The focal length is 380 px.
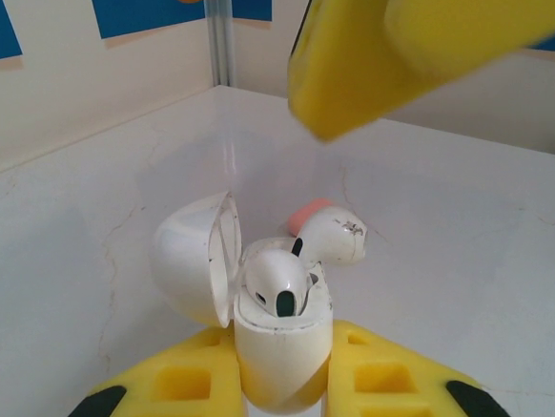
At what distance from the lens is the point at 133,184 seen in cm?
47.0

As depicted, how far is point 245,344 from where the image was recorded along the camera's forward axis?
71 millimetres

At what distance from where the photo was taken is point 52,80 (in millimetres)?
549

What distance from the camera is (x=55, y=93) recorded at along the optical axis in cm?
55.8

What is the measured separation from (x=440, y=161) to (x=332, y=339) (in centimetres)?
50.0

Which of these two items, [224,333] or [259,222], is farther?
[259,222]

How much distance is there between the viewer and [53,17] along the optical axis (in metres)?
0.525

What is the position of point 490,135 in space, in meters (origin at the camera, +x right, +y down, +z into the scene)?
(0.355, -0.122, 0.616)

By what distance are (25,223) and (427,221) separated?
43.5cm

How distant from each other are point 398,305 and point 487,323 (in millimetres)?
69

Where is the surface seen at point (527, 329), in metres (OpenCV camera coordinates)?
(0.195, 0.094, 0.288)

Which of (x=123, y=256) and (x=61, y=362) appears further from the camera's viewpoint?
(x=123, y=256)

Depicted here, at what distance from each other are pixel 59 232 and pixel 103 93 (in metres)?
0.326

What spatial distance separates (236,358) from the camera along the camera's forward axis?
72 millimetres

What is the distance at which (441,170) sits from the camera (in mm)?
496

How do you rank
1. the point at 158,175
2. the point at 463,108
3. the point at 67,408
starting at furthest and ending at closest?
the point at 463,108, the point at 158,175, the point at 67,408

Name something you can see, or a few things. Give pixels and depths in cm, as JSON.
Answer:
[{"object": "case", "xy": [281, 363], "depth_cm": 6.9}]

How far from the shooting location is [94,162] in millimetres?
518
